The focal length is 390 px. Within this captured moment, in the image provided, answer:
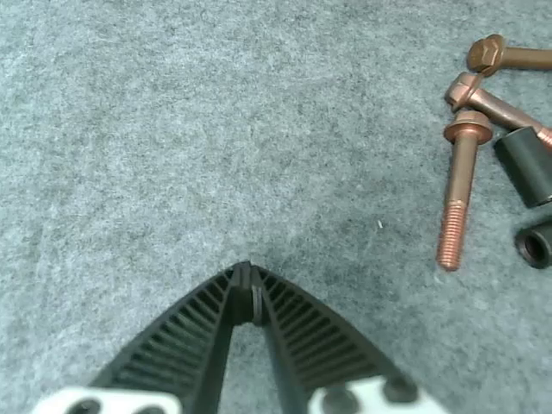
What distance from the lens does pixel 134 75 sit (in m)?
0.203

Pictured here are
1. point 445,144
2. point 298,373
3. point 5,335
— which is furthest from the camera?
point 445,144

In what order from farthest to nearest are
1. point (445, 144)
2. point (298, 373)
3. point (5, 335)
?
1. point (445, 144)
2. point (5, 335)
3. point (298, 373)

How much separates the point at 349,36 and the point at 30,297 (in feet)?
0.664

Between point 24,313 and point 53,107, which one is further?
point 53,107

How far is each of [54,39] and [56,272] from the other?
0.425 feet

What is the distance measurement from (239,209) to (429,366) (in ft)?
0.337

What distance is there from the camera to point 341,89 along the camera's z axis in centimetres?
20.4

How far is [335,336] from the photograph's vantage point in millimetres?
93

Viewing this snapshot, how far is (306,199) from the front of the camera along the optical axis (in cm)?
18.1

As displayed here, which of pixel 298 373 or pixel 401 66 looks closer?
pixel 298 373

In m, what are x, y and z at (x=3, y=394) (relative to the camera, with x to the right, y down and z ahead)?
(-0.104, 0.072, 0.148)

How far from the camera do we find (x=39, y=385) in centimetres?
14.9

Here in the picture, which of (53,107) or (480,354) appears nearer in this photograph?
(480,354)

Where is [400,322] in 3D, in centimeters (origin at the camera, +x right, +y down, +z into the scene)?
(5.2, 4.8, 16.2)

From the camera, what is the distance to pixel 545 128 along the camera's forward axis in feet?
0.617

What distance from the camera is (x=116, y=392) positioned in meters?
0.073

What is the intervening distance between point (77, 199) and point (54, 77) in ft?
0.236

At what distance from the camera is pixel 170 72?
205 mm

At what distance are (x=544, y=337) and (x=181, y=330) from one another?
152 millimetres

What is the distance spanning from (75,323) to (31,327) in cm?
1.8

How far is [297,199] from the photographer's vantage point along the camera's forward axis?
181mm

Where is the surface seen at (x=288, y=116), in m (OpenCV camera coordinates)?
(0.007, -0.046, 0.197)
